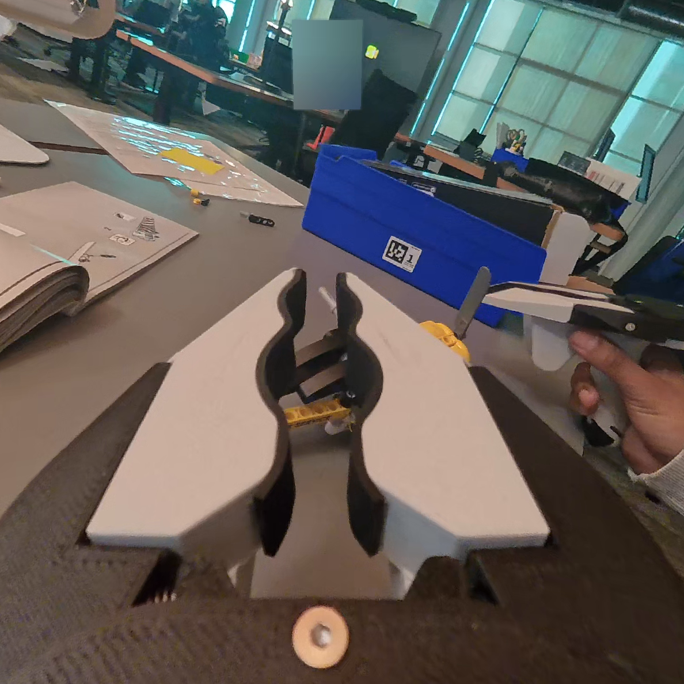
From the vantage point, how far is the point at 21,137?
0.475m

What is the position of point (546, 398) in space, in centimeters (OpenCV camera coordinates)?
(18.2, 4.9, 42.3)

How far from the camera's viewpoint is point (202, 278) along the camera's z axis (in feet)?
1.189

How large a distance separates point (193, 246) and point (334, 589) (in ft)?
1.045

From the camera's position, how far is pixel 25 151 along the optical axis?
0.435 m

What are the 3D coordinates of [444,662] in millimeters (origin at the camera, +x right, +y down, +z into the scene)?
(11, 33, 50)

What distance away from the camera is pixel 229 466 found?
2.92 inches

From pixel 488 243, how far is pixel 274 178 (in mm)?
413

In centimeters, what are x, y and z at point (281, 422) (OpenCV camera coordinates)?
(-1.1, 1.4, 8.5)

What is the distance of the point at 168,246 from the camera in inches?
15.07

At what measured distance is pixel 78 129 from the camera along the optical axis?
22.30 inches

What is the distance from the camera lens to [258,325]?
10.7 centimetres

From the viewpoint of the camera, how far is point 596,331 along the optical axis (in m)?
0.345

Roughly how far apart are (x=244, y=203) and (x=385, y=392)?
53.8cm

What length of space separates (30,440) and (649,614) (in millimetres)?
209

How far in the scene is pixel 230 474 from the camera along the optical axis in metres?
0.073

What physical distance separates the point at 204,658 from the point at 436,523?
0.110 feet
